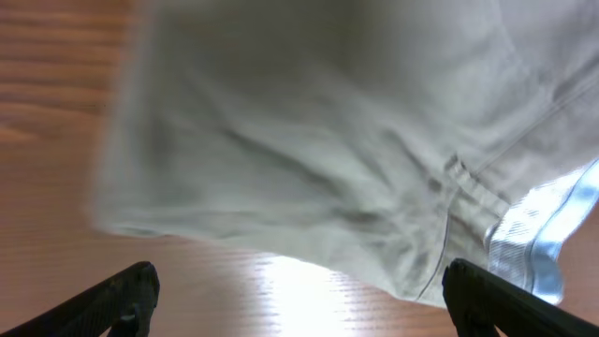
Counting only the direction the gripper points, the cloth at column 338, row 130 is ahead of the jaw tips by 12.1 cm.
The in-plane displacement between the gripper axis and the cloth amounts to 2.5 cm to the right and 0.7 cm up.
